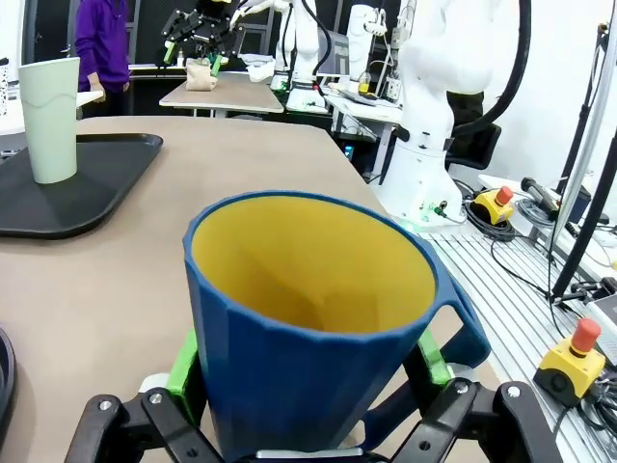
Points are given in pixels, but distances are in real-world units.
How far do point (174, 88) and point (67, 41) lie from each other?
1.923 metres

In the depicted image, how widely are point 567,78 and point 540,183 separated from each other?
2.705ft

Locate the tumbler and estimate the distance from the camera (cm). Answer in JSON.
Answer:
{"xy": [50, 118], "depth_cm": 32.6}

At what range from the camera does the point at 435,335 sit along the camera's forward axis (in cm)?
24.8

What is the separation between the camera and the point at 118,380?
168mm

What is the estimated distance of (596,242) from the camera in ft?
2.320

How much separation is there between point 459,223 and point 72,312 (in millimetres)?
719

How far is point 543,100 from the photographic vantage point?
2057mm

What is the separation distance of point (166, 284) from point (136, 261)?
40 millimetres

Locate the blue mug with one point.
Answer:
(308, 328)

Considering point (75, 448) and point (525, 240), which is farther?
point (525, 240)

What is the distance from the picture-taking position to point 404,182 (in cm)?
68.9

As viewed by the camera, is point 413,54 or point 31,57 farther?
point 31,57

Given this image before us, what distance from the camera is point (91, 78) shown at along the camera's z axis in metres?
1.596

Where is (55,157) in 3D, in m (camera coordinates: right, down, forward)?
(-0.322, -0.101, 0.356)

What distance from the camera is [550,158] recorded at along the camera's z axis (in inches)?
80.07

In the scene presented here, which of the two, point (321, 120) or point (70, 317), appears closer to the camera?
point (70, 317)

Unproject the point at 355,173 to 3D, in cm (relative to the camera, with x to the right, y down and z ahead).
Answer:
(7.4, -10.0, 53.9)

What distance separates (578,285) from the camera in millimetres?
519
